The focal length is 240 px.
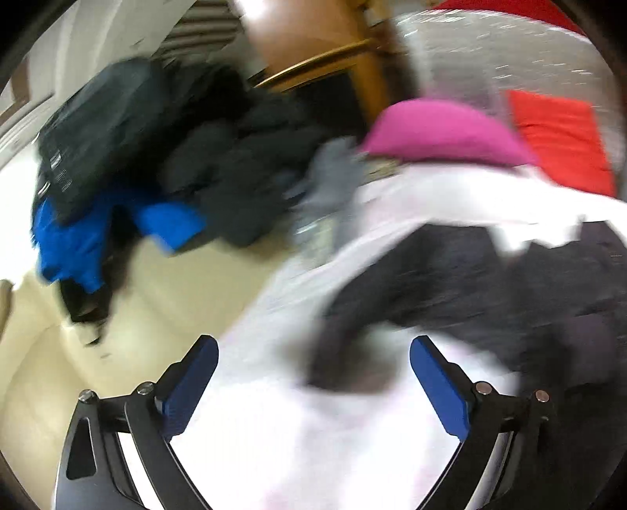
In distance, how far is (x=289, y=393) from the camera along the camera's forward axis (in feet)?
0.89

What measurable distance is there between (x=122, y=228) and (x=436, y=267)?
1.594 feet

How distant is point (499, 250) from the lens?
0.21m

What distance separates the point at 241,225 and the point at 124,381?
34.1cm

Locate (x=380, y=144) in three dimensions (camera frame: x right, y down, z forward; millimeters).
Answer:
(146, -269, 453)

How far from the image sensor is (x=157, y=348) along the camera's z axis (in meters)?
0.32

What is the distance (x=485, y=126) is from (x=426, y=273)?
1.213 ft

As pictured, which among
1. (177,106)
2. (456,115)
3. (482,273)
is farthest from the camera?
(456,115)

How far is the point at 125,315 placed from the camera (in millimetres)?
297

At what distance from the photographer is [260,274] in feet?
1.51

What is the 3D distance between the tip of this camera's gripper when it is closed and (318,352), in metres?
0.11

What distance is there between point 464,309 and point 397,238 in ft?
0.84

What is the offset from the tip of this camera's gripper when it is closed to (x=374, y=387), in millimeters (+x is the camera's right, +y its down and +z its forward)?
(69, 95, 107)

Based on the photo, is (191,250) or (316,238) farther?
(316,238)

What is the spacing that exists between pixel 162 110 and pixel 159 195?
0.14 metres

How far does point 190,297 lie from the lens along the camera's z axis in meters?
0.37

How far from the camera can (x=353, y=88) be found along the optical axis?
605mm

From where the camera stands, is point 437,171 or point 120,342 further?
point 437,171

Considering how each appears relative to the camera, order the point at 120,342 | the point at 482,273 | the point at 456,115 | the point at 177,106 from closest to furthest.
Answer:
1. the point at 482,273
2. the point at 177,106
3. the point at 120,342
4. the point at 456,115

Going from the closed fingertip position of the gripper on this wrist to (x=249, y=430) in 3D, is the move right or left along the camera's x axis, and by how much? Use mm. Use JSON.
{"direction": "left", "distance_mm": 78}

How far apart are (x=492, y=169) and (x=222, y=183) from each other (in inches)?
21.04

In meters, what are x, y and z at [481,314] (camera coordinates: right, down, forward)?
(0.168, 0.045, 0.194)

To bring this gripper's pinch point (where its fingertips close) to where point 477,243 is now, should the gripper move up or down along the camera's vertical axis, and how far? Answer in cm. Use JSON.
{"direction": "up", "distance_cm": 6.6}

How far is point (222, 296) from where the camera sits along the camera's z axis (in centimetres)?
40.4

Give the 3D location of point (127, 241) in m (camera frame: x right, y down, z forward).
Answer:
(-0.309, -0.046, 0.313)

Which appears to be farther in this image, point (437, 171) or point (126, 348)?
point (437, 171)

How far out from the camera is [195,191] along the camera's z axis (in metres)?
0.32
